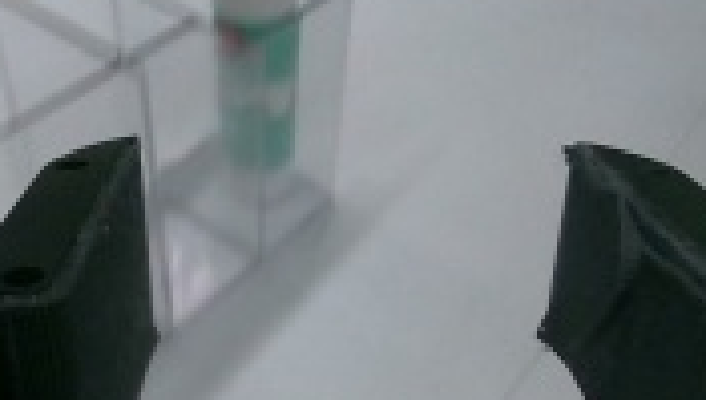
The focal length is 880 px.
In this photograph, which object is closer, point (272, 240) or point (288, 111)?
point (288, 111)

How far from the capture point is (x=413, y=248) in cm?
29.9

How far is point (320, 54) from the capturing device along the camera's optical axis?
0.260 metres

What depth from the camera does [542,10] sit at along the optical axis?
421 mm

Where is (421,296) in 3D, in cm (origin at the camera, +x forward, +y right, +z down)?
(28.2, 2.2, 3.2)

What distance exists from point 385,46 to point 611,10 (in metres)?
0.114

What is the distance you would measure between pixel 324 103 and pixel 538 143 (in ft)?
0.348

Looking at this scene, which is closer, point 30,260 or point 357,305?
point 30,260

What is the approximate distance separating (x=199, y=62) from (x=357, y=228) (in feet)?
0.355

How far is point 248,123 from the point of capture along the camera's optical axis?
9.58 inches

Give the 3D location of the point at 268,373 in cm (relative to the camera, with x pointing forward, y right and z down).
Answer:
(25.4, -2.5, 5.1)

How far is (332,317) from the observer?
273 millimetres

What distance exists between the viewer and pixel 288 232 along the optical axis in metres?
0.296

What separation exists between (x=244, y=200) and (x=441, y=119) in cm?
11.7

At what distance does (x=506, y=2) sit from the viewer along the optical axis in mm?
423

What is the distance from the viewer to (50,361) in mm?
79

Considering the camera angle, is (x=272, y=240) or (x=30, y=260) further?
(x=272, y=240)

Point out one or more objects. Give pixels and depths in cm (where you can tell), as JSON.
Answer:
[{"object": "bottle", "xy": [252, 34], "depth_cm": 22.4}, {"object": "box", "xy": [46, 70]}]
